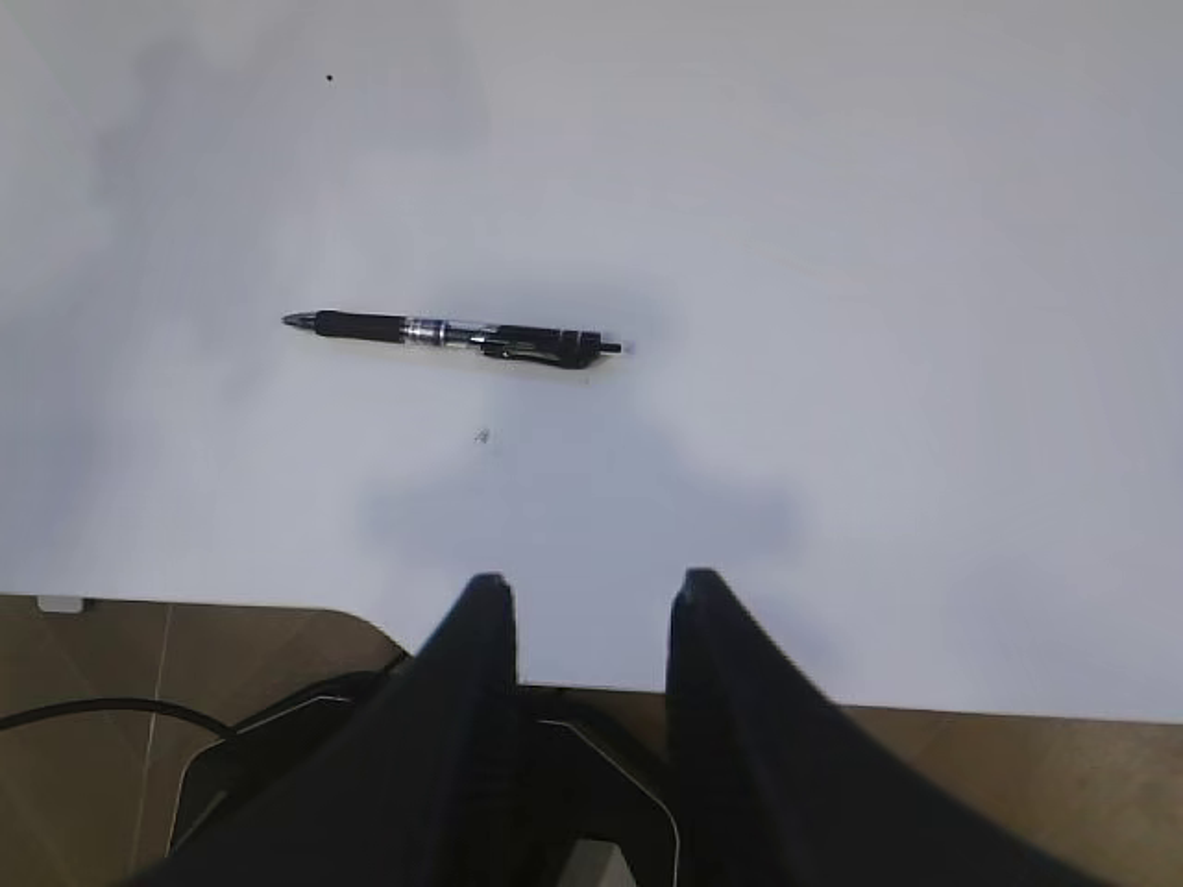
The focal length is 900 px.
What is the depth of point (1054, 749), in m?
0.98
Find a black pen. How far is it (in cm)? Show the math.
Location: (568, 350)
Edges: (286, 323), (614, 353)
Span in pixels = √((614 − 286)² + (353 − 323)²) = 329 px
True span ≈ 14.3 cm
Depth = focal length × true span ÷ span in pixels = 900 × 14.3 ÷ 329 = 39.1 cm
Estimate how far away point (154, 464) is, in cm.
39.1
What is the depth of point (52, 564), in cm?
38.6
